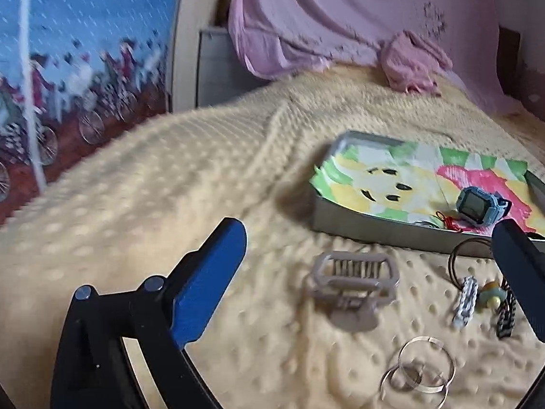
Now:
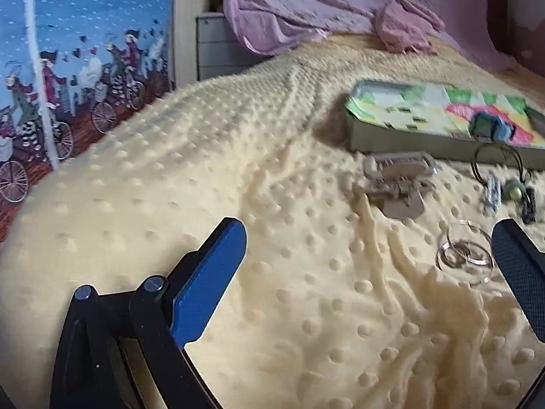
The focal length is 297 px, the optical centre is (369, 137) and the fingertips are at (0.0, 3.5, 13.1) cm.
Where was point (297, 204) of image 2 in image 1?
[231, 304]
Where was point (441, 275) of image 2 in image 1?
out of view
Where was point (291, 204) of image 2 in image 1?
[224, 304]
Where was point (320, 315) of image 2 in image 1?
out of view
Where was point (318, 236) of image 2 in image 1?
[246, 348]
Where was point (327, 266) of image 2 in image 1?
[251, 384]
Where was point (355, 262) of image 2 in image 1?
[283, 383]
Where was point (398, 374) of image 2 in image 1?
out of view
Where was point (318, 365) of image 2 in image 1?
out of view
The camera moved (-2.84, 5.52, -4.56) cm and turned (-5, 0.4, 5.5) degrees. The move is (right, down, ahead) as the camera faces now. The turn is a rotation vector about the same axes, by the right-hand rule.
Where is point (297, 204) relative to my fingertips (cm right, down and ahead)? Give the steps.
Match in image 1: (231, 304)
Lens distortion: too large to triangulate
Depth by eye ≈ 21.2 cm
Right of the camera ≈ -5.3 cm
Down from the camera ≈ 5.0 cm
From the fingertips = (right, down, depth) - fingertips = (-5.3, 5.0, 21.2) - (0.0, 3.5, 13.1) = (-5.3, 1.5, 8.1) cm
Between the fingers? no
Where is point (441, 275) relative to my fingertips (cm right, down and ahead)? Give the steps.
Match in image 1: out of view, so can't triangulate
Depth by eye ≈ 18.6 cm
Right of the camera ≈ 5.0 cm
Down from the camera ≈ 9.6 cm
From the fingertips = (right, down, depth) - fingertips = (5.0, 9.6, 18.6) - (0.0, 3.5, 13.1) = (5.0, 6.1, 5.5) cm
Between the fingers? no
